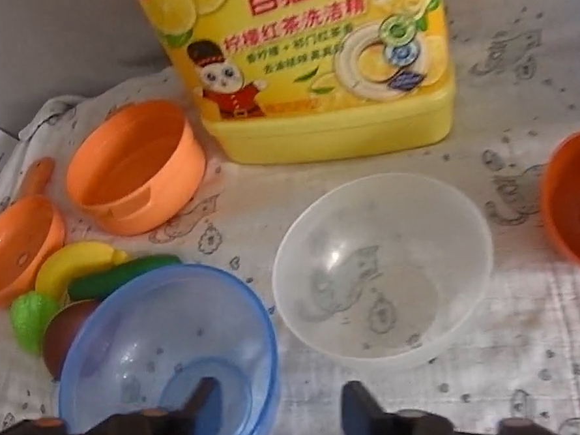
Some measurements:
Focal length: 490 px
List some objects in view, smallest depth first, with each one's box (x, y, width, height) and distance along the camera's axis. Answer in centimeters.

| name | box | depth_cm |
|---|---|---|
| clear plastic bowl | [273, 173, 220, 197] | 23.2 |
| brown toy fruit | [42, 300, 58, 80] | 24.9 |
| green toy vegetable | [9, 292, 52, 63] | 25.9 |
| green toy vegetable | [68, 255, 113, 46] | 26.9 |
| yellow toy banana | [35, 241, 94, 59] | 27.9 |
| orange cup | [66, 100, 140, 136] | 32.4 |

